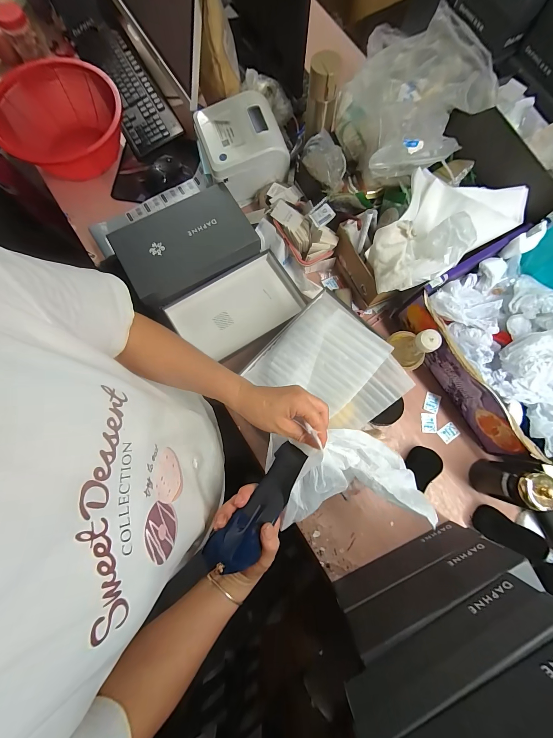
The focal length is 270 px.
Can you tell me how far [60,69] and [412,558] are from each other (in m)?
1.368

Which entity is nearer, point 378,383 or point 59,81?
point 378,383

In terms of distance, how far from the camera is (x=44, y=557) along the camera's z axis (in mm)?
180

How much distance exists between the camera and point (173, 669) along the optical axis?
308 millimetres

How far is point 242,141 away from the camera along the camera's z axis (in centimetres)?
62.5

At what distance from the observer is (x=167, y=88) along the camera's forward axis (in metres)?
0.720

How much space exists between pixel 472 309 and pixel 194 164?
76.2 cm

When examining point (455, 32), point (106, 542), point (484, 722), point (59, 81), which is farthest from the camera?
point (59, 81)

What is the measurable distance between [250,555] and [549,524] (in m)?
0.715

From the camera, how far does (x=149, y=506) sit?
10.38 inches

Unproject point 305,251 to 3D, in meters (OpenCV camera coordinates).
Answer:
(0.073, -0.291, 0.685)

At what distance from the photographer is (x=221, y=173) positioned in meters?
0.637

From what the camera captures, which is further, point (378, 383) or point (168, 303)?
point (168, 303)

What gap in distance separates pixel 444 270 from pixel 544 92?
0.498 meters

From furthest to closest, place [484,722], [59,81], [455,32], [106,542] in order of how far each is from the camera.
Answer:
[59,81], [455,32], [484,722], [106,542]

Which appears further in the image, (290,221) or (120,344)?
(290,221)

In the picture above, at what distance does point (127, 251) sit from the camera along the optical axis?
0.599 metres

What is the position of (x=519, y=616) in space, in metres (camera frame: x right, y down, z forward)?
(0.314, 0.319, 0.355)

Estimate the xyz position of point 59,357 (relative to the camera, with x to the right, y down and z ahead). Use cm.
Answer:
(-17.9, -1.0, 22.7)

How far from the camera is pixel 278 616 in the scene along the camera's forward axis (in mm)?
1072

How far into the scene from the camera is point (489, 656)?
1.086 feet

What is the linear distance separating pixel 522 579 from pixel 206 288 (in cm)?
79.3

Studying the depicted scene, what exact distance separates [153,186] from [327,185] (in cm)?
45.4
